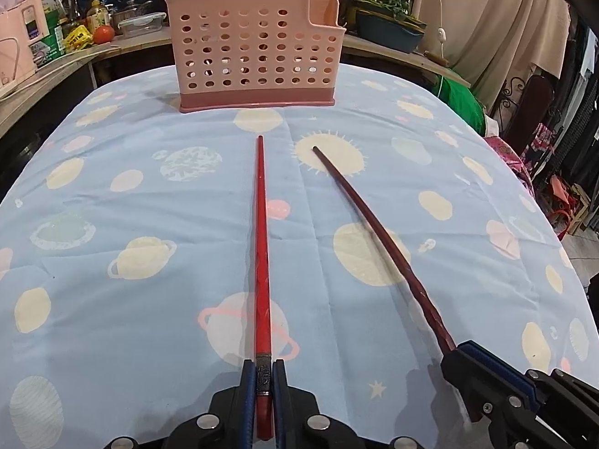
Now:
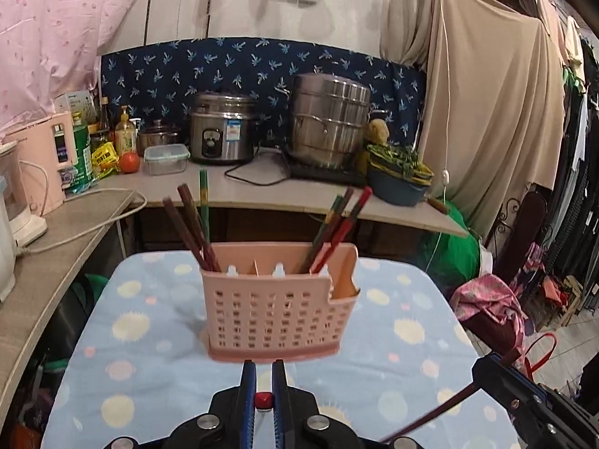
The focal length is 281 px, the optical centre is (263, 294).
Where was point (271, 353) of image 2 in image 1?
[251, 94]
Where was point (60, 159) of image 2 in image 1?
[31, 37]
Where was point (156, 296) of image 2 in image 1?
[127, 93]
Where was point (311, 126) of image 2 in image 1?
out of view
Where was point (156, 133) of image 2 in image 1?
[130, 9]
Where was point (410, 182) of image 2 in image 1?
[402, 25]
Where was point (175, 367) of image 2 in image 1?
[139, 124]
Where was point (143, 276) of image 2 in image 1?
[114, 88]
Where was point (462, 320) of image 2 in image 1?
hidden
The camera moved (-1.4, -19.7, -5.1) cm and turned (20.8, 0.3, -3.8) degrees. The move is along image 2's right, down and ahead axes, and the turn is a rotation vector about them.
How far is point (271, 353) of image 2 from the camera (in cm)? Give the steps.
Match in image 1: (251, 94)
Lens distortion: too large to triangulate
Estimated depth ≈ 37.0 cm
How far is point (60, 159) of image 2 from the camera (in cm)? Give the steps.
Match in image 1: (31, 37)
Lens distortion: too large to triangulate
Estimated depth ≈ 53.0 cm
